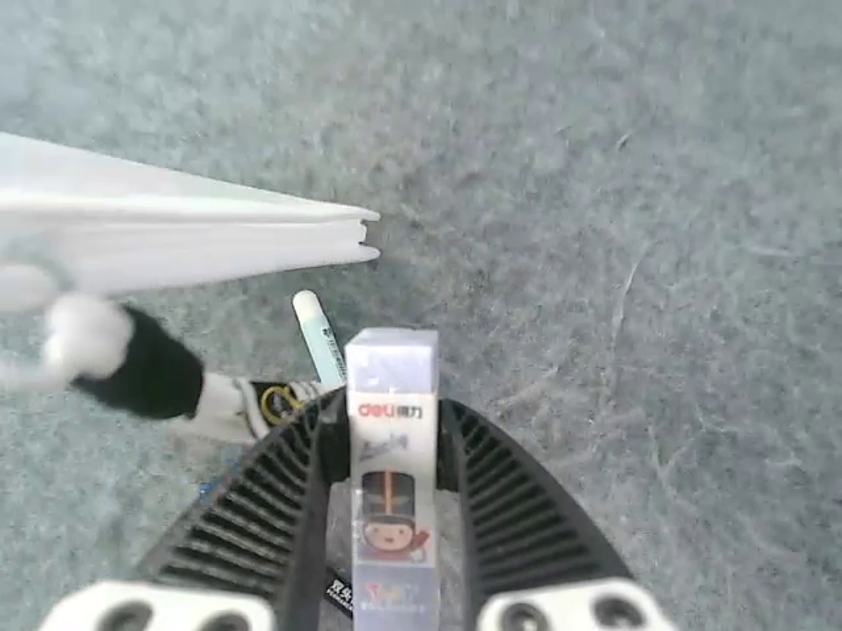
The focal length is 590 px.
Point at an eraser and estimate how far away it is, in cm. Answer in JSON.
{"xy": [391, 362], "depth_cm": 11.5}
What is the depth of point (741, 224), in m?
0.271
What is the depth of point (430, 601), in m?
0.124
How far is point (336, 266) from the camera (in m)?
0.284
